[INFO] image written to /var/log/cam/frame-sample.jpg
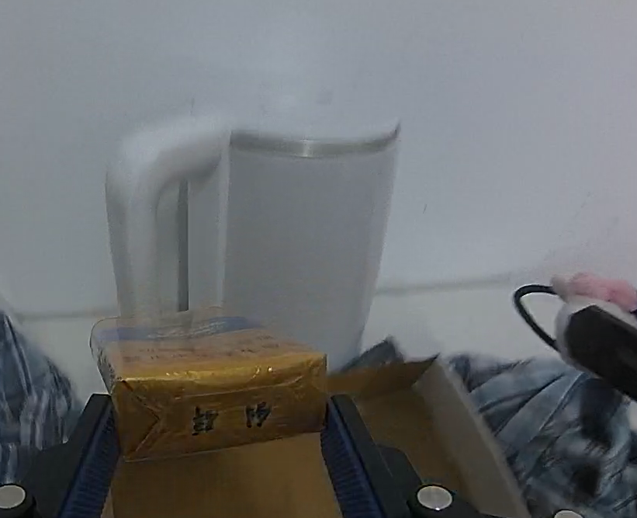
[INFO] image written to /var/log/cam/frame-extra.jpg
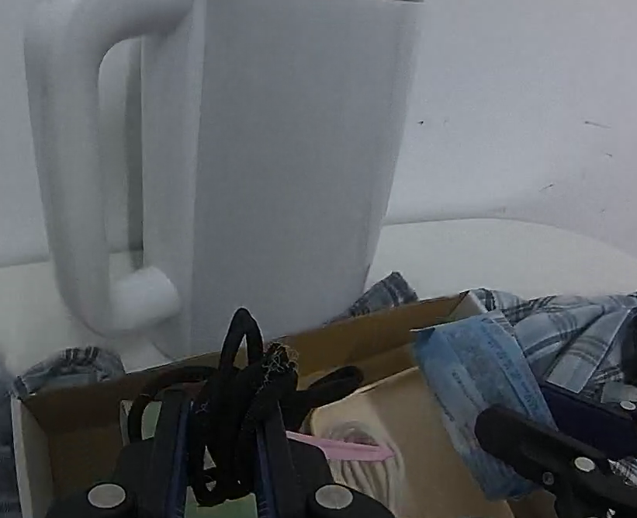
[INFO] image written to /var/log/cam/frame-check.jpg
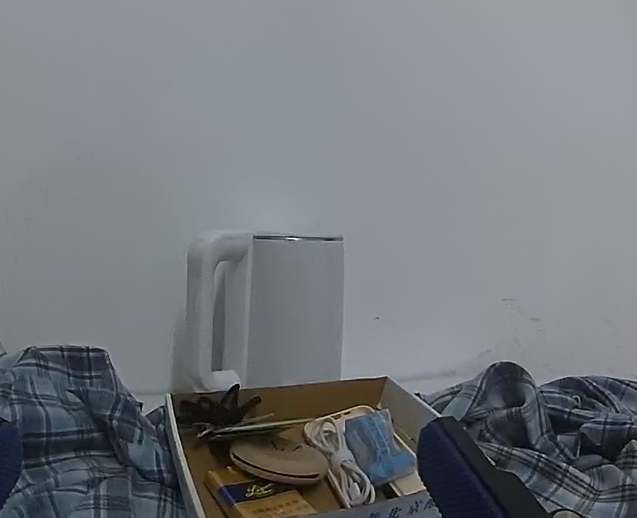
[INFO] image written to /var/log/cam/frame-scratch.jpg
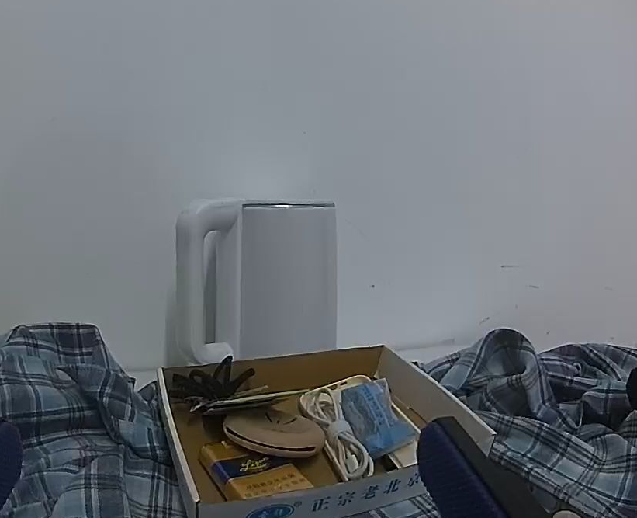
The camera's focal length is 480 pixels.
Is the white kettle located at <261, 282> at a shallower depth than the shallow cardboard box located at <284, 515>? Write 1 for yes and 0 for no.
0
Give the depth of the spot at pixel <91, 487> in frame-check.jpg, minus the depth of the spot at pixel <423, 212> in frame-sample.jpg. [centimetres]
-17.6
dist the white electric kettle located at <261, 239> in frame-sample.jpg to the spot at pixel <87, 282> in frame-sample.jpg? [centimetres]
21.3
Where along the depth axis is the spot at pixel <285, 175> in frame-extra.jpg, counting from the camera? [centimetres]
20.2
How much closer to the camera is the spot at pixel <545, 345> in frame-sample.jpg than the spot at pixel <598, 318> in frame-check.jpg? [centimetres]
38.6
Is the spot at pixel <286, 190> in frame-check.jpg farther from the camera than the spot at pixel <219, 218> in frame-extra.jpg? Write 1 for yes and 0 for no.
1
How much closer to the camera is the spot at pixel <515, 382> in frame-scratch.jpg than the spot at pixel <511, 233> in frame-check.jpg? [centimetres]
31.0
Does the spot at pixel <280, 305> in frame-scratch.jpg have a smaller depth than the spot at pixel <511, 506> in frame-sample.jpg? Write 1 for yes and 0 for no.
0
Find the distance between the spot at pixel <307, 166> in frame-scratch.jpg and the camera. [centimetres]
60.6
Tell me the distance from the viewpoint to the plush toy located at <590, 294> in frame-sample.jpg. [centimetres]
14.8
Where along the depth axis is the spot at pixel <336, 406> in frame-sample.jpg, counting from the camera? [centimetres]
11.0
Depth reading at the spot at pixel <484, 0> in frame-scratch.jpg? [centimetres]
67.1
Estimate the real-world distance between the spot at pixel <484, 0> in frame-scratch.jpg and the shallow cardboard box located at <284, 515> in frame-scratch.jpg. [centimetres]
76.8
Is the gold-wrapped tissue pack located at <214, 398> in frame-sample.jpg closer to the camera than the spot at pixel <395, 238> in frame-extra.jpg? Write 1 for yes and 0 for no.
1
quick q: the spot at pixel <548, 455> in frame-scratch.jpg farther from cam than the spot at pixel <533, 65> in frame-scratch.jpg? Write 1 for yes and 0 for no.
0
